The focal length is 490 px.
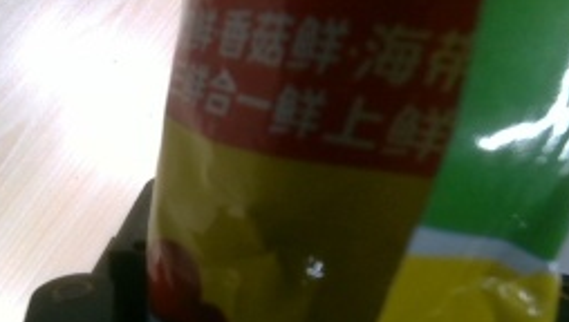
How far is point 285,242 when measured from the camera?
0.193ft

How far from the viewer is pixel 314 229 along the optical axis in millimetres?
58

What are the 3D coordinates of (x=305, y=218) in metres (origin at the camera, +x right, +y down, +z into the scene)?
(0.002, 0.007, 0.058)

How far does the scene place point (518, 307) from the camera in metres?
0.060

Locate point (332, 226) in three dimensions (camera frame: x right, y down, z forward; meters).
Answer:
(0.006, 0.008, 0.057)

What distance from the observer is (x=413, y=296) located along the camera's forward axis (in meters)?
0.058

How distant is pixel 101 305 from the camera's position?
7.1 centimetres

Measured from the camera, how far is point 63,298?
73 millimetres

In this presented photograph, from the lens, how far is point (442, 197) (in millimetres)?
56

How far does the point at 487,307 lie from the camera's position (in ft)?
0.197

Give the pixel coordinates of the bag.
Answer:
[334,164]
